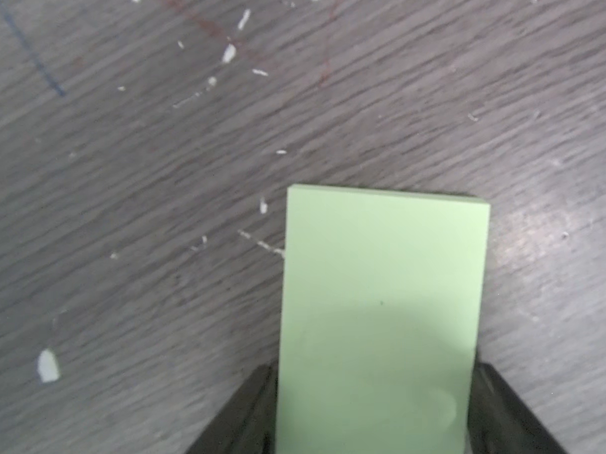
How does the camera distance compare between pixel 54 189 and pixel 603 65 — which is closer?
pixel 603 65

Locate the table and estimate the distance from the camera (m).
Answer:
[604,167], 0.075 m

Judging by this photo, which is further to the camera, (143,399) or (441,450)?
(143,399)

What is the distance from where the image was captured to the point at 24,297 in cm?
11.3

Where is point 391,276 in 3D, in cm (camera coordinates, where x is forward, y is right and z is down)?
(8.3, 2.3, 1.2)

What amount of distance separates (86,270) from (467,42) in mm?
119

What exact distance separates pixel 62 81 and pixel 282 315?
0.081m

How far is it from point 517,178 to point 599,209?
0.95 inches

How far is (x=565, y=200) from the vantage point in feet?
0.259

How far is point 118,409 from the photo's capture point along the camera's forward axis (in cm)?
11.5

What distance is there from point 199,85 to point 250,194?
0.030 metres

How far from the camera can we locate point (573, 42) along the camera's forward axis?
71 millimetres

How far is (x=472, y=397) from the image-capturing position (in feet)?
0.280

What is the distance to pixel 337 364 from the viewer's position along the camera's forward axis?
0.294 ft

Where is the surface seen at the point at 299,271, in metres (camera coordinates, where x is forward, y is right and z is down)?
(0.088, 0.000, 0.010)

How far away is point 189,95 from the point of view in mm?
93

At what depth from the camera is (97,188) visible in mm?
103

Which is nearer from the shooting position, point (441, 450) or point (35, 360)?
point (441, 450)
